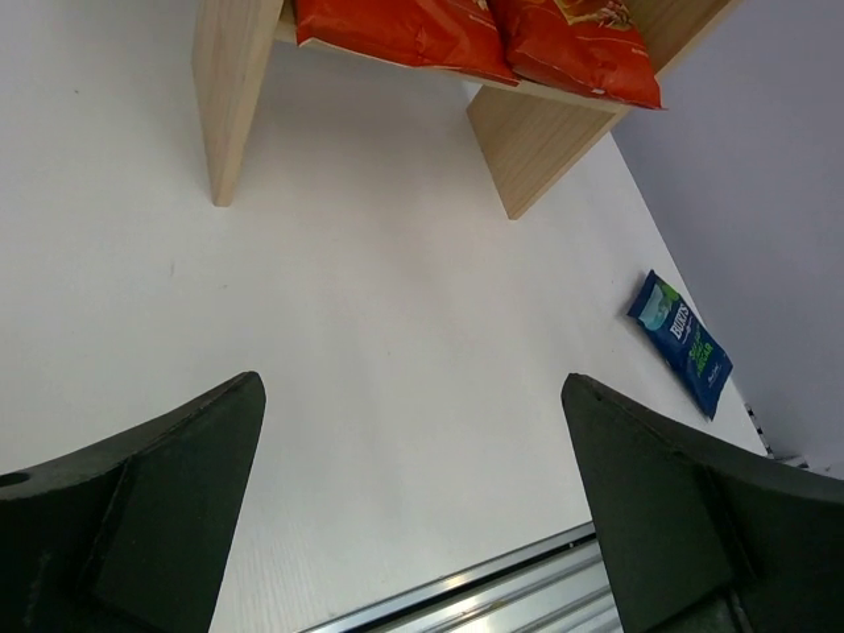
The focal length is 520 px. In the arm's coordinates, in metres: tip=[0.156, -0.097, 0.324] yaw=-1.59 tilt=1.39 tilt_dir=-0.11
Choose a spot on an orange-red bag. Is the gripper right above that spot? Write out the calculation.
Orange-red bag: at (582, 46)
Going straight down, the gripper lands at: (238, 523)
Offset right in the picture ≈ 0.190 m
Offset up in the picture ≈ 0.382 m
Picture right, in the arm's axes = (cos(yaw), sin(yaw)) = (cos(-1.59), sin(-1.59)) = (-0.019, -1.000)
Picture up, in the arm's axes = (-sin(yaw), cos(yaw)) = (1.000, -0.019)
Move = offset right * picture right + offset up * picture up = 0.190 * (-0.019, -1.000) + 0.382 * (1.000, -0.019) = (0.378, -0.197) m
Goal = tip + move = (0.156, -0.097) + (0.378, -0.197) = (0.534, -0.294) m
Length of the move = sqrt(0.378^2 + (-0.197)^2) = 0.426 m
Lined up (within 0.02 m)? 0.426 >= 0.02, so no
